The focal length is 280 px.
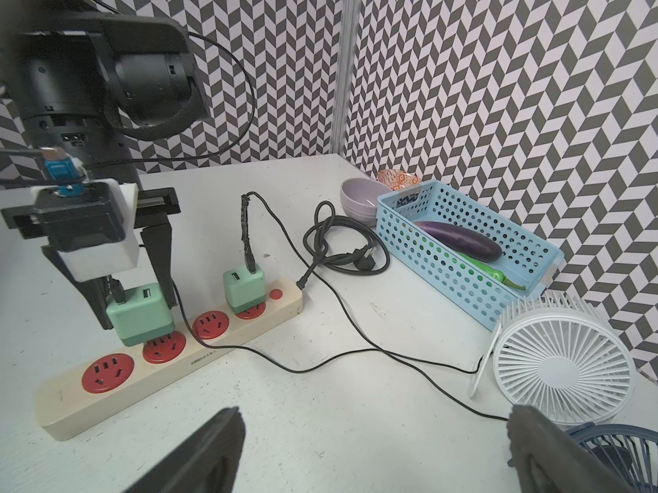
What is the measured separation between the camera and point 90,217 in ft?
0.561

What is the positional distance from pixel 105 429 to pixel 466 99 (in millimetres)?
688

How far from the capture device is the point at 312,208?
0.603 meters

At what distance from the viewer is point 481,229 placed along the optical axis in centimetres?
52.1

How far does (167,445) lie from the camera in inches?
10.20

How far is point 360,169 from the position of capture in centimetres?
84.1

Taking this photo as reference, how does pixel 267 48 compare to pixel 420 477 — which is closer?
pixel 420 477

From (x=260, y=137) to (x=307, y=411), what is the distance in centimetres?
65.0

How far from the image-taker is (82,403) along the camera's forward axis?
0.848 ft

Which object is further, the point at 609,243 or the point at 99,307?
the point at 609,243

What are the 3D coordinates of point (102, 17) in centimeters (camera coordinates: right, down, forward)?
(-14.2, -13.5, 19.6)

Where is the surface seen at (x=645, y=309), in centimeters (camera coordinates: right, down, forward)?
(47.7, 8.9, 36.4)

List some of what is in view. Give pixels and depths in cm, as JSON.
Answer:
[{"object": "power strip", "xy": [73, 409], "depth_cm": 25.4}, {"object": "green adapter", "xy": [140, 316], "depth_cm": 27.1}, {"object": "white fan", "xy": [560, 366], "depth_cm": 26.6}]

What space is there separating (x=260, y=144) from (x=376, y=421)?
679 mm

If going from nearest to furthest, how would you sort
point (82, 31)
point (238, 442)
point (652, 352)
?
point (238, 442)
point (82, 31)
point (652, 352)

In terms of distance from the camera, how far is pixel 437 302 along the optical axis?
43.3 cm

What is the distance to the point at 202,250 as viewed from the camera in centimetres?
46.0

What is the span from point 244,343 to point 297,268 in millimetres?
145
